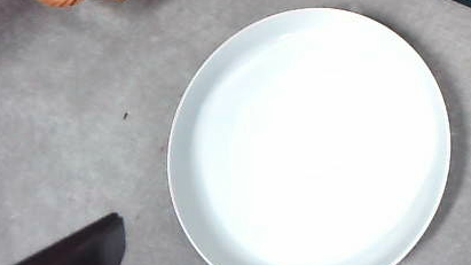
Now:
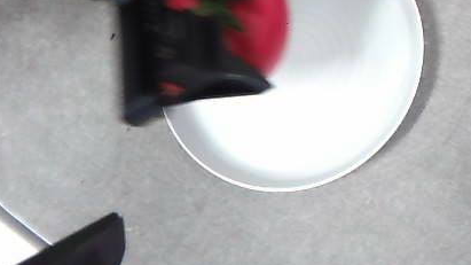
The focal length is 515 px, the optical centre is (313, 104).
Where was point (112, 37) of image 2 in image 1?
[125, 116]
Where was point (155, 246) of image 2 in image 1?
out of view
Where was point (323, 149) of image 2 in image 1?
[342, 251]
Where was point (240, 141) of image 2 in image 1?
[253, 237]
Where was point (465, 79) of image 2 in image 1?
out of view
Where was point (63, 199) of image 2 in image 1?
out of view
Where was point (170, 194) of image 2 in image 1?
out of view
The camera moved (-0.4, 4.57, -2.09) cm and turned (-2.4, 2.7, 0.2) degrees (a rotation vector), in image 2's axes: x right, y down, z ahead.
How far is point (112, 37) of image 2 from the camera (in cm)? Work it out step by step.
Same point in image 1: (125, 116)
Lens distortion: small
Without the rotation = (125, 116) rotated by (2.4, -2.7, -0.2) degrees = (97, 95)
Parallax in y = 95 − 37 = 58 px
Pixels from centre = 95 − 104 = -9 px
Depth = (focal length × move down − pixels from centre × move ahead) / parallax = (515 × 4.57 − (-9) × (-2.09)) / 58 = (2353.55 − 18.81) / 58 = 2334.74 / 58 = 40.3 cm
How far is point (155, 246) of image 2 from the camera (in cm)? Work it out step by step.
Same point in image 1: out of view, so can't triangulate
Estimated depth ≈ 35.6 cm
